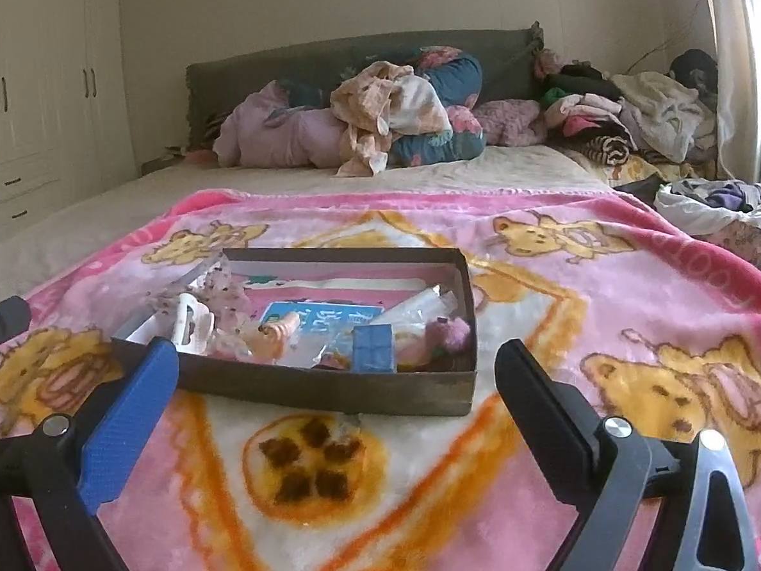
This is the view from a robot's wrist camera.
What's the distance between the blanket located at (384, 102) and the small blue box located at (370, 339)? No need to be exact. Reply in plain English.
Looks like 1117 millimeters.
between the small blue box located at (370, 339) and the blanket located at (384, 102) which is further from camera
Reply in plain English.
I'd go with the blanket.
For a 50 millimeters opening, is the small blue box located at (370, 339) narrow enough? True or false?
true
